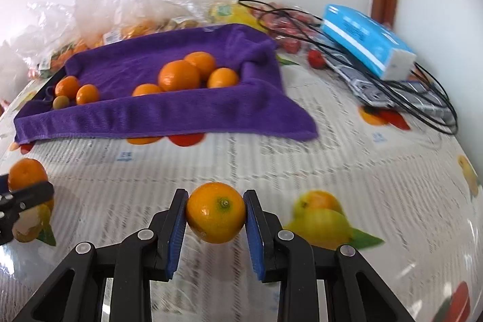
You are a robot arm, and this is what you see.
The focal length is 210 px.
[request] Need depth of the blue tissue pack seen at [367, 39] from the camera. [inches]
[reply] Looks like 8.2 inches.
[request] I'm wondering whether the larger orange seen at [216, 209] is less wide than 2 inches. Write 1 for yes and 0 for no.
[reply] 1
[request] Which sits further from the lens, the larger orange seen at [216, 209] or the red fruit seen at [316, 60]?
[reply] My answer is the red fruit.
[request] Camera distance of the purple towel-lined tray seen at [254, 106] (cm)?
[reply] Roughly 17.1 centimeters.
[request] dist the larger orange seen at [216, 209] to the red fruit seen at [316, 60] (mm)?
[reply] The distance is about 257 millimeters.
